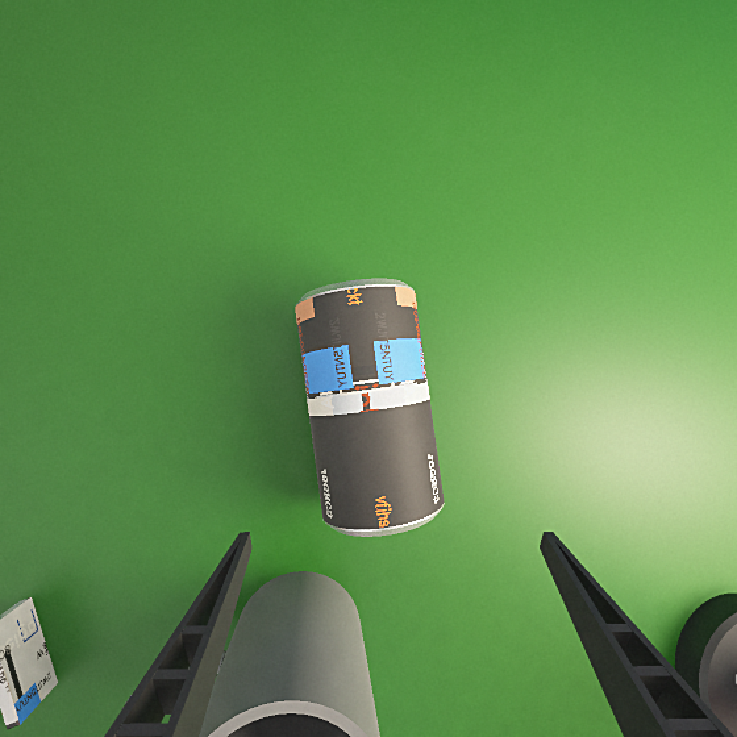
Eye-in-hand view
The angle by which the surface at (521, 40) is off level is 0°.
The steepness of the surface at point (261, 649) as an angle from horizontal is 89°.
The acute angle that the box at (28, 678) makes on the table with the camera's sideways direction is 72°.
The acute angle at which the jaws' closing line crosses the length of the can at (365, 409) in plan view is 82°.
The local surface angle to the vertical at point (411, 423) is 61°.
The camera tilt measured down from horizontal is 83°.
